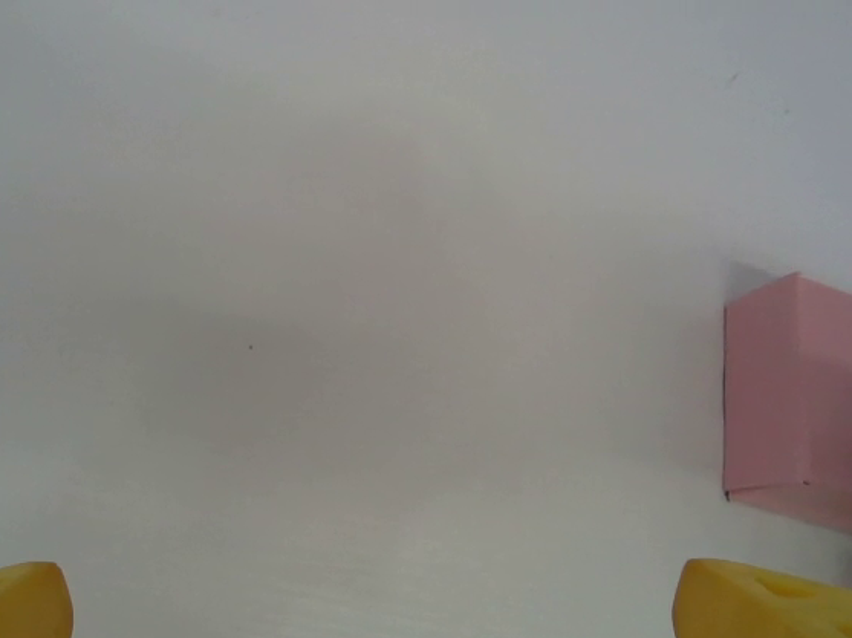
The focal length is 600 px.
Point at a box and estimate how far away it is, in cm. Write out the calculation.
Position in the image: (796, 398)
Endpoints: (793, 274), (793, 516)
Size in pixels = 516 - 274 = 242 px
Physical size ≈ 11.3 cm
Depth = focal length × physical size / size in pixels = 600 × 11.3 / 242 = 28.0 cm
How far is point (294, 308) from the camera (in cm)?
25.6
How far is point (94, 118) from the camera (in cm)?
25.8
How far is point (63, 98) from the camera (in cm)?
25.8
